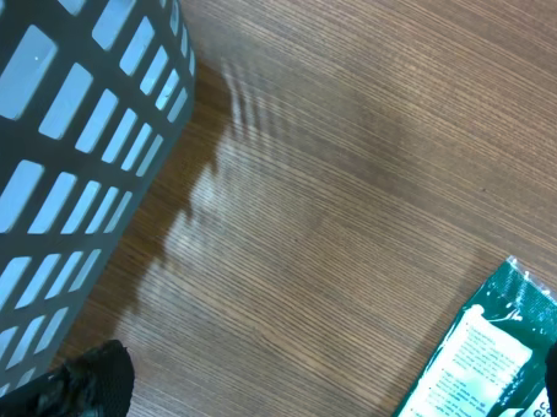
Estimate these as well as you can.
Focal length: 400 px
> The gripper must shift which way to line up with the green package, left or right?
right
> Question for the scene: gripper goes 6cm ahead in its facing direction — is the green package still beyond it?
yes
> vertical gripper-frame offset to the green package, in cm? Roughly is fine.
down by 15
